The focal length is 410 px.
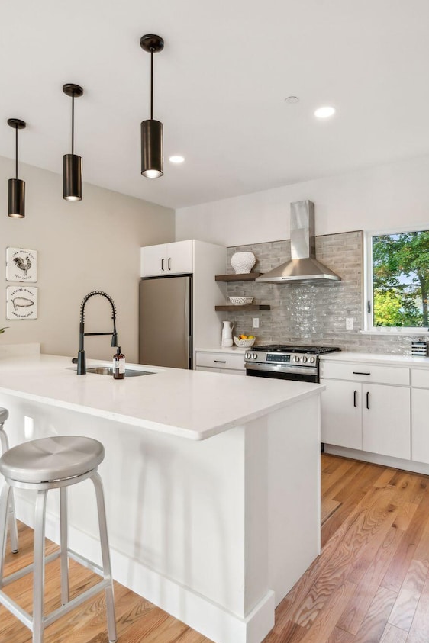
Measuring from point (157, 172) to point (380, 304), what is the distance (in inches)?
108

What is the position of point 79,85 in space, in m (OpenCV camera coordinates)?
(-0.78, -1.37, 2.37)

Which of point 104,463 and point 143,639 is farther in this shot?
point 104,463

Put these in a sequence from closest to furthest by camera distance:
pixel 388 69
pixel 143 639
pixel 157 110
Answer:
pixel 143 639 → pixel 388 69 → pixel 157 110

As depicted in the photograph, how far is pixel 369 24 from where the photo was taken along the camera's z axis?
192 centimetres

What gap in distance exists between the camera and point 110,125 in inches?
113

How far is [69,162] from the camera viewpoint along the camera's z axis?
7.41 feet

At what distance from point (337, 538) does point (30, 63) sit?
2997 millimetres

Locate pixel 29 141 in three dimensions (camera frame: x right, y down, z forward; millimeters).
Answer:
(-1409, -1371, 3104)

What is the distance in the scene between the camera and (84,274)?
407 centimetres

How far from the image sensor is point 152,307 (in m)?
4.54

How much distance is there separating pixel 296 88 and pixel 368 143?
1.04 metres

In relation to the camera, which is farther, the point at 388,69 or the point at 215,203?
the point at 215,203

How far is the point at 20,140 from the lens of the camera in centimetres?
310

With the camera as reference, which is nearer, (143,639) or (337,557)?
(143,639)

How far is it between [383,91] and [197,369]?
2.91 metres

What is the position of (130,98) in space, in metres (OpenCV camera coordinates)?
(-0.52, -1.37, 2.52)

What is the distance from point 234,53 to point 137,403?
1.83 m

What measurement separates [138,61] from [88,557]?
2.51m

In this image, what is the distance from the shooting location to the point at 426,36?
79.3 inches

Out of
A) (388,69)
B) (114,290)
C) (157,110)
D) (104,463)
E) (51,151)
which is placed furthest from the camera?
(114,290)

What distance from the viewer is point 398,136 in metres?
3.09

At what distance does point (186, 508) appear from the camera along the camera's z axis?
1.61 metres
